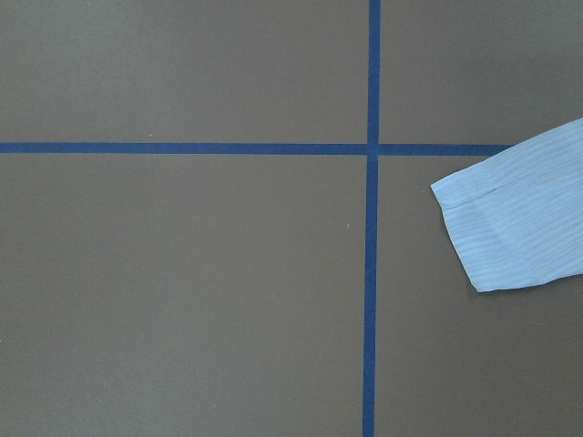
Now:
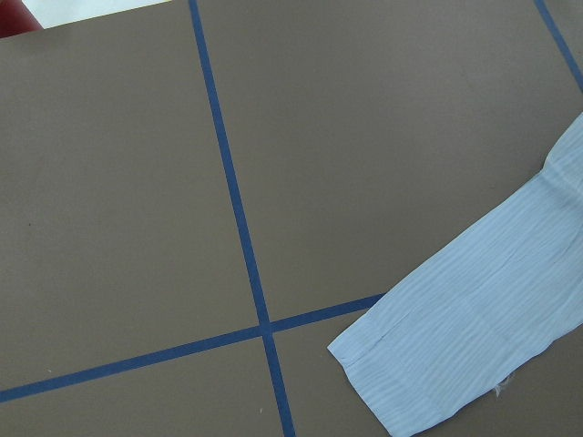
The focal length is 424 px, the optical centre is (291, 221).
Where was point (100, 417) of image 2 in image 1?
[192, 190]
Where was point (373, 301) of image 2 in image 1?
[497, 151]
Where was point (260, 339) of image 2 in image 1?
[364, 157]
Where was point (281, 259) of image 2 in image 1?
[409, 81]
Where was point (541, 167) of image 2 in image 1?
out of view
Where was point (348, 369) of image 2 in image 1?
[447, 211]
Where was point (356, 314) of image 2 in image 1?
[474, 159]
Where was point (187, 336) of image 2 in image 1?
[290, 136]
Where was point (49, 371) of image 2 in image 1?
[150, 135]
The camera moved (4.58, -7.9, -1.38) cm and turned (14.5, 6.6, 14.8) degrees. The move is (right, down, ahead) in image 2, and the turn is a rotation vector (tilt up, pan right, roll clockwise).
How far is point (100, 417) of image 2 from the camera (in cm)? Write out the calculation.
Match in image 1: (192, 190)
Lens distortion: small
Corrected for the turn = (192, 190) rotated by (-14.5, -6.6, -14.8) degrees = (146, 333)
Parallax in y = 333 - 417 = -84 px
Pixels from centre = 333 - 221 = 112 px
Depth = (focal length × move down - pixels from centre × move ahead) / parallax = (424 × (-7.9) - 112 × (-1.38)) / (-84) = (-3349.6 - (-154.56)) / (-84) = -3195.04 / (-84) = 38.0 cm
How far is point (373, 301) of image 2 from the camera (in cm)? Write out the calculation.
Match in image 1: (497, 151)
Lens distortion: small
Corrected for the turn = (497, 151) rotated by (-14.5, -6.6, -14.8) degrees = (427, 218)
Parallax in y = 218 - 301 = -83 px
Pixels from centre = 218 - 221 = -3 px
Depth = (focal length × move down - pixels from centre × move ahead) / parallax = (424 × (-7.9) - (-3) × (-1.38)) / (-83) = (-3349.6 - 4.14) / (-83) = -3353.74 / (-83) = 40.4 cm
